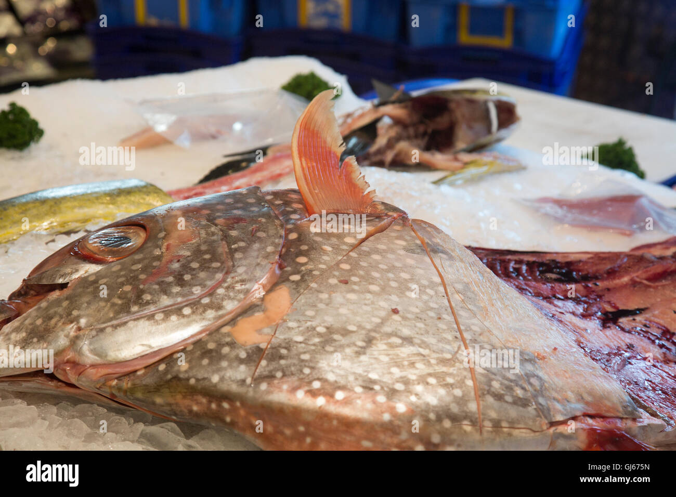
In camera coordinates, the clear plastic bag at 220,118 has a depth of 155 cm.
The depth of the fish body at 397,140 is 149 cm.
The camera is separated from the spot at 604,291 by 108 cm.
